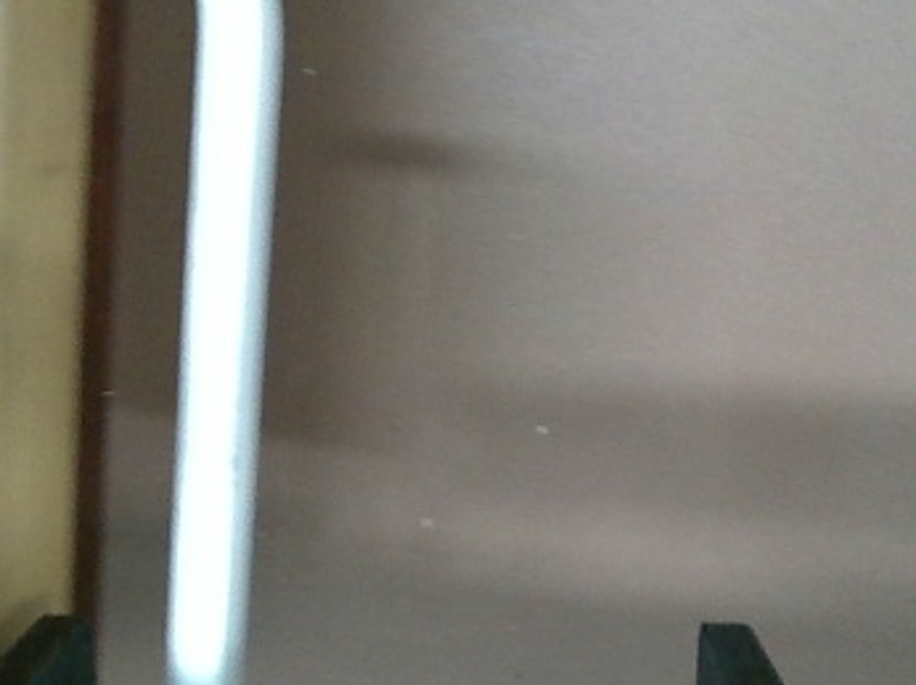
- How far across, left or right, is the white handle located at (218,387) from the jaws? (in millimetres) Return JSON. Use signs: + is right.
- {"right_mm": -23}
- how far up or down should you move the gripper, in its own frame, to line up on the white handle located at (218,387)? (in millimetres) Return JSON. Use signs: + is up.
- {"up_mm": 47}
